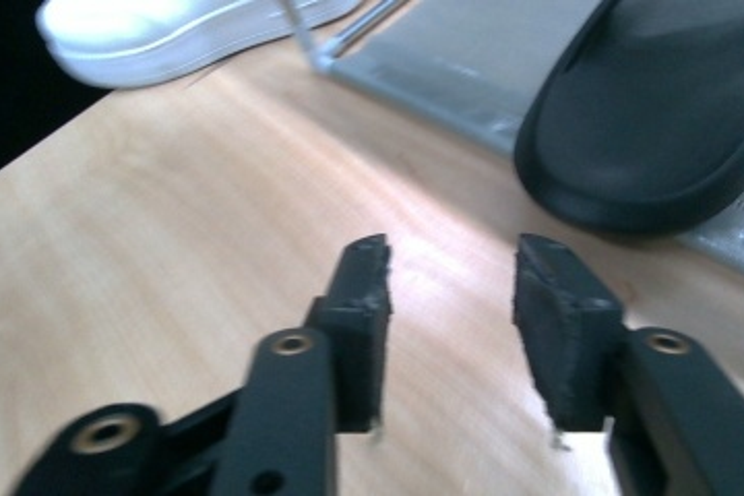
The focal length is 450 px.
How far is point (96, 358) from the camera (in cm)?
22.5
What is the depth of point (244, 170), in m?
0.277
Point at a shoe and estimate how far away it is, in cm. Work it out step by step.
Pixel: (127, 44)
Opposite edges: (48, 44), (257, 44)
Apparent size = 257 − 48 = 209 px
Physical size ≈ 16.6 cm
Distance from the camera = focal length × physical size / apparent size = 450 × 16.6 / 209 = 35.7 cm
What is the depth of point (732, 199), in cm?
15.4
